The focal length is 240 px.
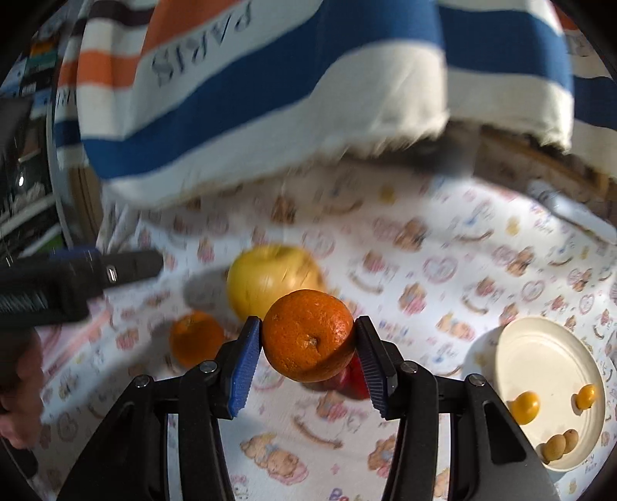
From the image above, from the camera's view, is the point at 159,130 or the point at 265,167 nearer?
the point at 265,167

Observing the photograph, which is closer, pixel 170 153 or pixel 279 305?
pixel 279 305

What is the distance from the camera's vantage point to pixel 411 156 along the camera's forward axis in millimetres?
194

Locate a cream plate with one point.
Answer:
(540, 355)

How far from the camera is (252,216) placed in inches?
10.34

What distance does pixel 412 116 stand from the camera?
0.279 ft

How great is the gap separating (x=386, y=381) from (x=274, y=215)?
21.2 centimetres

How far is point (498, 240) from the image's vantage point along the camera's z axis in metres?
0.174

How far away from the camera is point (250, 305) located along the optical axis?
0.589 feet

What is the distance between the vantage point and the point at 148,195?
0.666ft

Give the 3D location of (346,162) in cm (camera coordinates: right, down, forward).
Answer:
(3.6, -9.1, 20.6)

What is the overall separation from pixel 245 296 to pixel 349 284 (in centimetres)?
11.9

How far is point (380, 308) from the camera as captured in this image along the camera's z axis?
239mm

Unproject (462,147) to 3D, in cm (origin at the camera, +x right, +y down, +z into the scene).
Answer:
(14.4, -10.5, 16.9)

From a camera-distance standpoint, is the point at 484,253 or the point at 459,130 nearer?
the point at 459,130

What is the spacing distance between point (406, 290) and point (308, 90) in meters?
0.209

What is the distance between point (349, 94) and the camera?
91mm

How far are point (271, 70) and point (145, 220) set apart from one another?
1.016 ft
